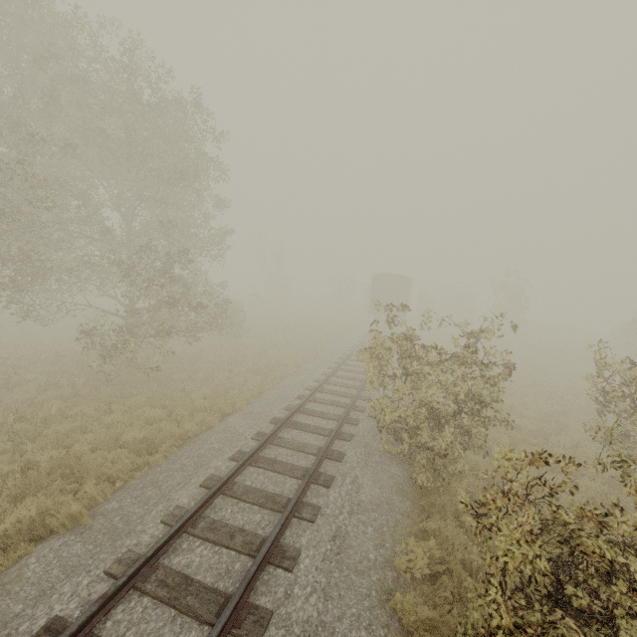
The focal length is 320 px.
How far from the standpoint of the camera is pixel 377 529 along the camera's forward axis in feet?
19.7

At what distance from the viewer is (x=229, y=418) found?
9992 mm

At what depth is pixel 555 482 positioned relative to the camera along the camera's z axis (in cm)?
809

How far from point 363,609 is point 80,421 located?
898 centimetres

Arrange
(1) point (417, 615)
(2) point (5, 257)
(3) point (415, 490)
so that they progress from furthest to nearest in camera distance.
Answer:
(2) point (5, 257)
(3) point (415, 490)
(1) point (417, 615)

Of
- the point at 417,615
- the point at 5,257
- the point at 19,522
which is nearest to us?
the point at 417,615

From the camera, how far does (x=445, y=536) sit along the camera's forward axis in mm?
5969

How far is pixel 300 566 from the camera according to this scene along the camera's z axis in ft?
16.2

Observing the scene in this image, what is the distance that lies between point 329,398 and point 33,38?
1552 cm

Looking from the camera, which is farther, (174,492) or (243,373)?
(243,373)

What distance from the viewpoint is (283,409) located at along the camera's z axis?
34.3 ft

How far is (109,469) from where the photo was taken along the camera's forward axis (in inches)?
313

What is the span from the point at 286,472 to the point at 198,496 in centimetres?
186

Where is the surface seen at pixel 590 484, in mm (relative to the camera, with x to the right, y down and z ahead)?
(6694, 4075, 7832)

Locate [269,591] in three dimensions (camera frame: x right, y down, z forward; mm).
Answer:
(-700, 3880, 4523)

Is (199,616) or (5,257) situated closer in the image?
(199,616)

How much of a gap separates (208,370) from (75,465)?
7657mm

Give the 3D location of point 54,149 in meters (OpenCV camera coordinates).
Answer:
(-7.55, -4.82, 9.10)

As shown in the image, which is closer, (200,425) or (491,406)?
(491,406)

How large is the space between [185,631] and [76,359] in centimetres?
1410

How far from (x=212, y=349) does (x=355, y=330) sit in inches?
538

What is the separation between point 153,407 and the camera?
10.6 m

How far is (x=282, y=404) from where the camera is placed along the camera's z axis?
10914 millimetres
